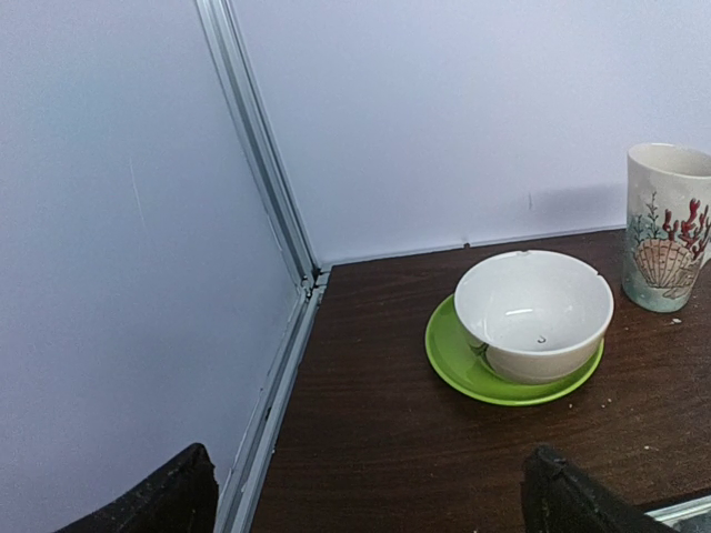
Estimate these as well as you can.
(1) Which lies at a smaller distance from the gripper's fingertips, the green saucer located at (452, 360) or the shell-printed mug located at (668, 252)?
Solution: The green saucer
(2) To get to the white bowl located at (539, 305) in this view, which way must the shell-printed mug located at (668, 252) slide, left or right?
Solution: Left
